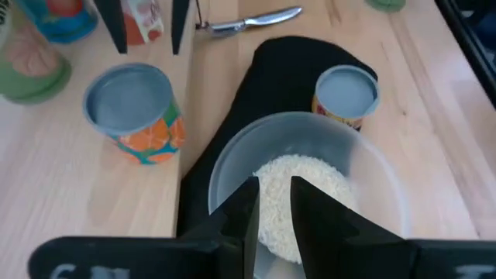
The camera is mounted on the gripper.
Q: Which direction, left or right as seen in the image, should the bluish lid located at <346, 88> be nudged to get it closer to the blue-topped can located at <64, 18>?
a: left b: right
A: a
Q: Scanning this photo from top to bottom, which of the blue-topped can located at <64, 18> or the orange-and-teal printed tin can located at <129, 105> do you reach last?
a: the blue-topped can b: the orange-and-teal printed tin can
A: b
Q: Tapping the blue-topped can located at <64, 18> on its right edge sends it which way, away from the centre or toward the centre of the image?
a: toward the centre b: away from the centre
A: b
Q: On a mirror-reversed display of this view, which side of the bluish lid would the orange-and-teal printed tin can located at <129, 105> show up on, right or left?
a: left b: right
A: b
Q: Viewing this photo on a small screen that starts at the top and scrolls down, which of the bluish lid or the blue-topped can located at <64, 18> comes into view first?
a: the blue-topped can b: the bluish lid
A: a
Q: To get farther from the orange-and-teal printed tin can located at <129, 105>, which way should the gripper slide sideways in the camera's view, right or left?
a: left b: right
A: b
